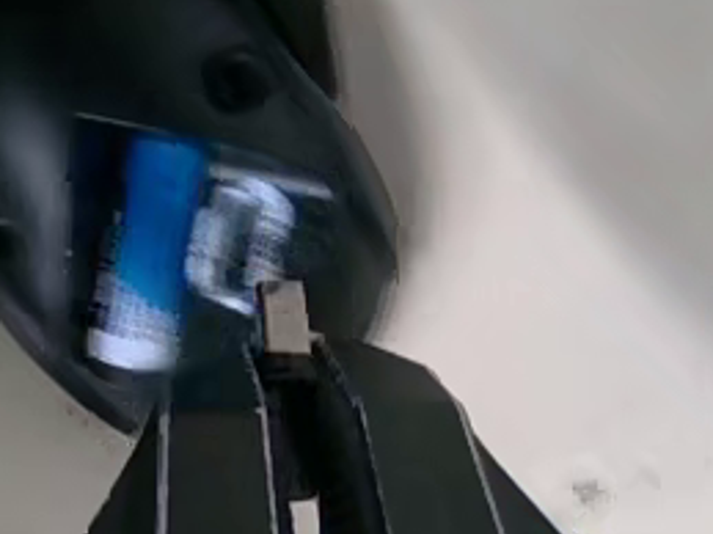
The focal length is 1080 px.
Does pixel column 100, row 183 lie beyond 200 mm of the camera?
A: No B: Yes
A

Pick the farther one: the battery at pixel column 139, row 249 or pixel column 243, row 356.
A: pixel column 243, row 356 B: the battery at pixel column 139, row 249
B

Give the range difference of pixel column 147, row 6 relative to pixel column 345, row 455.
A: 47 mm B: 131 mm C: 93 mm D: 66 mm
D

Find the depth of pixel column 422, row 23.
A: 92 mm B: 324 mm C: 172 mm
C

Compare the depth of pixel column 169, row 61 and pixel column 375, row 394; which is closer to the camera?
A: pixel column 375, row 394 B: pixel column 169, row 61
A

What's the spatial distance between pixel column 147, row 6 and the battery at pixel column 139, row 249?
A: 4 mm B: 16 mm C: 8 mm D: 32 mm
D

